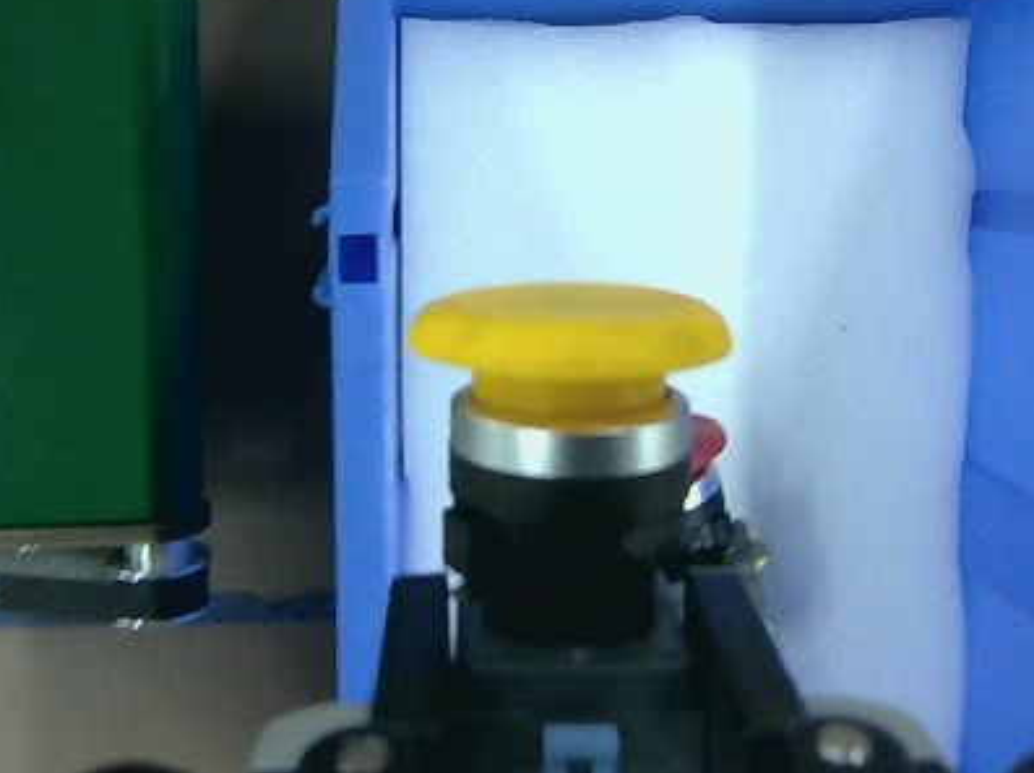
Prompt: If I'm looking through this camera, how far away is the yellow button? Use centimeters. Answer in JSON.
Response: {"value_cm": 14.6}

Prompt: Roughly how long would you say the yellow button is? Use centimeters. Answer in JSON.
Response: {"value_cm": 3.8}

